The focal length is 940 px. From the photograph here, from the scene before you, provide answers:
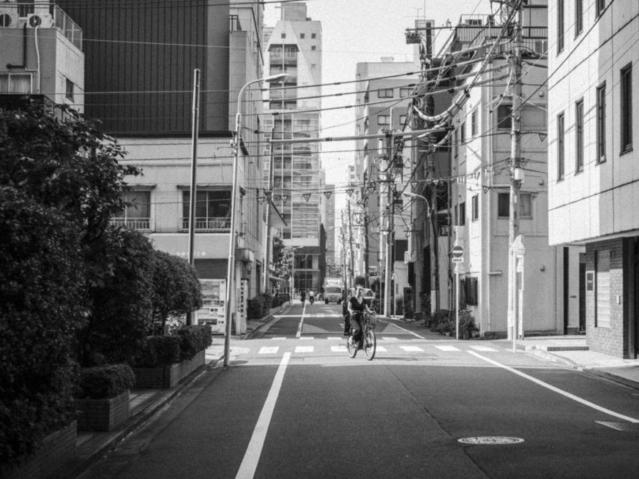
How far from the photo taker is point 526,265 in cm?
3649

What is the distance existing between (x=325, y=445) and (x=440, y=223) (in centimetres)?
3902

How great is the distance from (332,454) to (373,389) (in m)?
6.75

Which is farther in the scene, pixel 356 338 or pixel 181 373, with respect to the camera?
pixel 356 338

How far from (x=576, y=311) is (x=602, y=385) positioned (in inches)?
740

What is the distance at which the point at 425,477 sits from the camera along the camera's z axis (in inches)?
353

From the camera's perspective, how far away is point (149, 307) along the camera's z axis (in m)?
14.8

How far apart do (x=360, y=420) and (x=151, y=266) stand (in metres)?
4.56

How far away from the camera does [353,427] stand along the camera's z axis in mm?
12422

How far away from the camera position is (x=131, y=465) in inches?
407

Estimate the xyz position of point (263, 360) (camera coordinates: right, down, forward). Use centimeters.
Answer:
(-153, 335, 2591)

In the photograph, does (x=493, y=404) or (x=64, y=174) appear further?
(x=493, y=404)

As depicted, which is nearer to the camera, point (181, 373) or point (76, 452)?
point (76, 452)

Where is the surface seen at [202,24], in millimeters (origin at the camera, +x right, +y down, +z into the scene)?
(-6002, -11048, 48441)

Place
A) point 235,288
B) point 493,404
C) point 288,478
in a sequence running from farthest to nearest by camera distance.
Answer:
point 235,288 → point 493,404 → point 288,478

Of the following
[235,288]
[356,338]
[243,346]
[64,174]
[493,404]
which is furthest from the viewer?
[235,288]

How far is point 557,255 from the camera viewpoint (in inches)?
1444

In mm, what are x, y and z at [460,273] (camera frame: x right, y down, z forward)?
(5598, 1364, 36909)

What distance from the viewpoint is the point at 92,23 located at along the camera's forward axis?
48.1m

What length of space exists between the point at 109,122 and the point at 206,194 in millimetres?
7002

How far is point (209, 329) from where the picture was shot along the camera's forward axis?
25602 millimetres

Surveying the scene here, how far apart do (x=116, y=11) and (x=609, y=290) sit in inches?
1254

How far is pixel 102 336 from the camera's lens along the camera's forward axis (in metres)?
14.5
